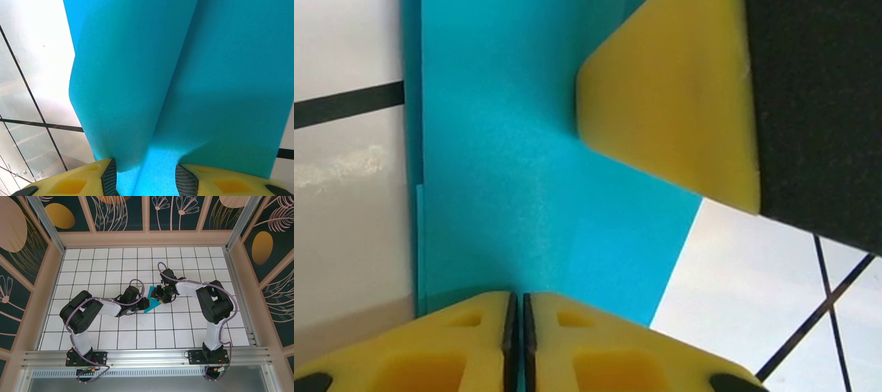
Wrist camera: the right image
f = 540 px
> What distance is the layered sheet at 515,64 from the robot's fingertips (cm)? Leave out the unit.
4.6
